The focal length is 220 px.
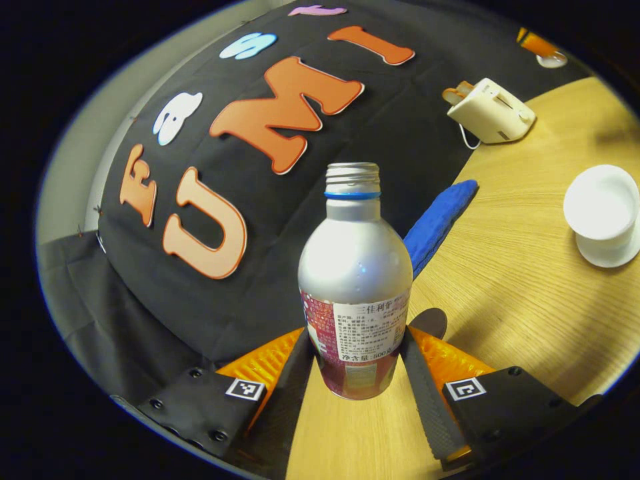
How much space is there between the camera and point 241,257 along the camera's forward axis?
54.6 cm

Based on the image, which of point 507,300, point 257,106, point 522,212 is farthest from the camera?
point 257,106

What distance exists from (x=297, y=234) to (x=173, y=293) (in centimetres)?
50.7

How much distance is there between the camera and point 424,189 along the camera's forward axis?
19.56 inches

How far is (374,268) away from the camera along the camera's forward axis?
82 millimetres

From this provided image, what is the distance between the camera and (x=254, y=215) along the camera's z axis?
52.2cm

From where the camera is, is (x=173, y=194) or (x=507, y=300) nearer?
(x=507, y=300)

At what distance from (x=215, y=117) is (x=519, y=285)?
2.563ft

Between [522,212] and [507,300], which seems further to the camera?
[522,212]

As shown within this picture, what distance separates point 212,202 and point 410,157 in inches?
21.49

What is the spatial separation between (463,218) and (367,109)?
406 millimetres

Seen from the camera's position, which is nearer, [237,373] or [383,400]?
[237,373]

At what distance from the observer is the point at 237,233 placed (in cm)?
53.3

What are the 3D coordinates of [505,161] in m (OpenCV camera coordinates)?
(0.385, -0.198, 0.295)

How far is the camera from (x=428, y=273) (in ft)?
1.185

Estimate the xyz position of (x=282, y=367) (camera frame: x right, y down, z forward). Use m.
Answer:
(-0.021, 0.070, 0.087)

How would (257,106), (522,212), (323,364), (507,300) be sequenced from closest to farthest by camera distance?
(323,364)
(507,300)
(522,212)
(257,106)

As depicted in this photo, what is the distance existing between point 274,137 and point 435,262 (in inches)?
19.70

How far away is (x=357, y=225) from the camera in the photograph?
89 millimetres

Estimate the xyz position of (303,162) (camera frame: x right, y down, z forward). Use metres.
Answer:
(-0.045, -0.214, 0.489)

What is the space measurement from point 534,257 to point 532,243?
2.5cm

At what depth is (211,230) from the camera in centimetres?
54.1

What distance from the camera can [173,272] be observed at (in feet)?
1.901
